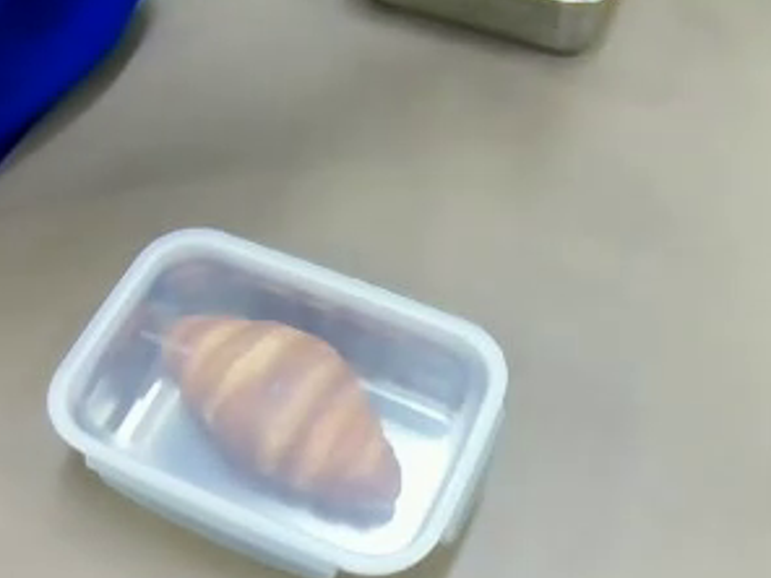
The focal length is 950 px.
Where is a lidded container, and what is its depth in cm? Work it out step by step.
Location: (280, 407)
Edge pixels: (78, 337), (477, 483)
Span in the image = sqrt((477 - 78)^2 + (483 - 337)^2) = 425 px
True span ≈ 19.5 cm
Depth = focal length * true span / span in the image = 950 * 19.5 / 425 = 43.6 cm
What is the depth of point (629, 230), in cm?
53.6
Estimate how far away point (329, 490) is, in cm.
43.6
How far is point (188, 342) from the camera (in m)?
0.466
